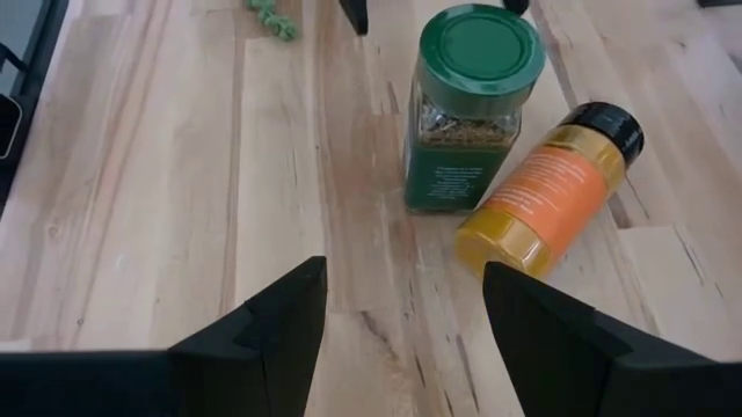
Prompt: To push the orange labelled bottle at [529, 220] out of the shot without it ever being centred, should the camera turn left or right?
Response: Left

Prompt: If I flick the orange labelled bottle at [529, 220] sideways toward whichever left-or-right border of the image is closest, does it go right or left?
Response: Right

